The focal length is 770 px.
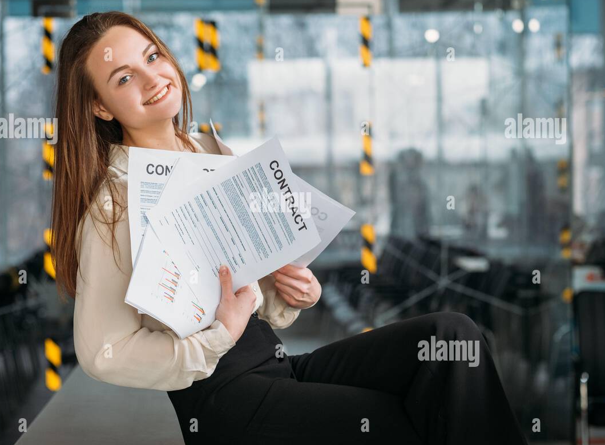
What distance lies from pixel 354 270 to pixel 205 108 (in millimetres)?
1392

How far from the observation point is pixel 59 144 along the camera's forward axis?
1323mm

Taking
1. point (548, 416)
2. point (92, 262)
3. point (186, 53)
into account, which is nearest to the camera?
point (92, 262)

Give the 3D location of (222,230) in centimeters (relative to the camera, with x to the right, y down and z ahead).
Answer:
(-13, 1, 127)

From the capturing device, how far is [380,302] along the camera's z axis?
486cm

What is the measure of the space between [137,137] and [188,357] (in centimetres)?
43

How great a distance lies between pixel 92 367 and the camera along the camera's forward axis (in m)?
1.21

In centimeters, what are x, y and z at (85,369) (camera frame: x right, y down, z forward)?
(-35, 24, 122)

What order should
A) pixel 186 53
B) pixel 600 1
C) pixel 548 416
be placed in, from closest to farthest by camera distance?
pixel 548 416 → pixel 186 53 → pixel 600 1

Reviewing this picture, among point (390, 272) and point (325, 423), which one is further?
point (390, 272)

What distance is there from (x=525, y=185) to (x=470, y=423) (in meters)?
3.82

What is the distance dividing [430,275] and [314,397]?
146 inches

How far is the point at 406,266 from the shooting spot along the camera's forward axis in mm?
4957

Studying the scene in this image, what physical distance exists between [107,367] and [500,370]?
12.0 feet

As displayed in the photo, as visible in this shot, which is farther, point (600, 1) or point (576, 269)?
point (600, 1)

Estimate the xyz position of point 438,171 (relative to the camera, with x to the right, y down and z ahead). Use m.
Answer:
(0.89, -0.33, 5.06)

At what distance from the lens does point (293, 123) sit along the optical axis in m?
4.98

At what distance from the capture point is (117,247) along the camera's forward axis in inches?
49.0

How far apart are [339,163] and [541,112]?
1.29 meters

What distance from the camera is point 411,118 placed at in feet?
16.4

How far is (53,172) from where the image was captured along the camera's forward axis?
1349 millimetres

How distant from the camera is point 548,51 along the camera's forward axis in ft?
15.0

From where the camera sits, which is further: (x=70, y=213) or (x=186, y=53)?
(x=186, y=53)
